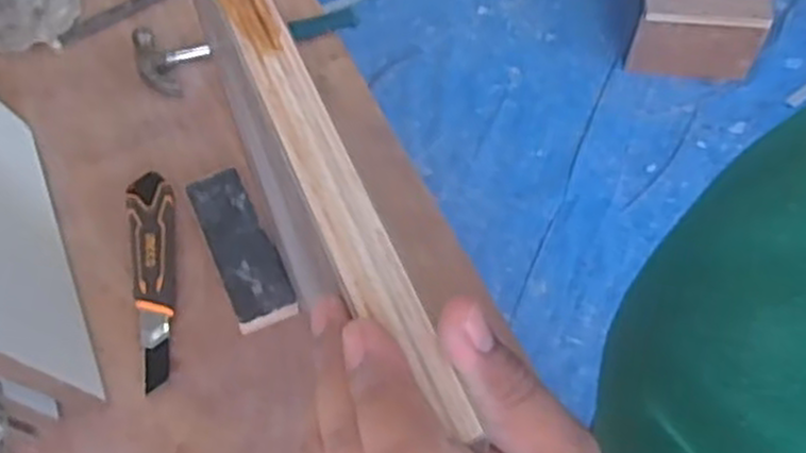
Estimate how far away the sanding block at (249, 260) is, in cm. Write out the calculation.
Edges: (213, 174), (272, 324)
Actual size across the line of sight ≈ 15.6 cm
Apparent size = √((272 − 213)² + (324 − 174)²) = 161 px
Focal length ≈ 840 px
Distance = focal length × actual size / apparent size = 840 × 15.6 / 161 = 81.4 cm
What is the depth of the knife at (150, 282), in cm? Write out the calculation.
Edges: (147, 172), (164, 386)
Actual size across the line of sight ≈ 20.5 cm
Apparent size = √((164 − 147)² + (386 − 172)²) = 215 px
Distance = focal length × actual size / apparent size = 840 × 20.5 / 215 = 80.1 cm
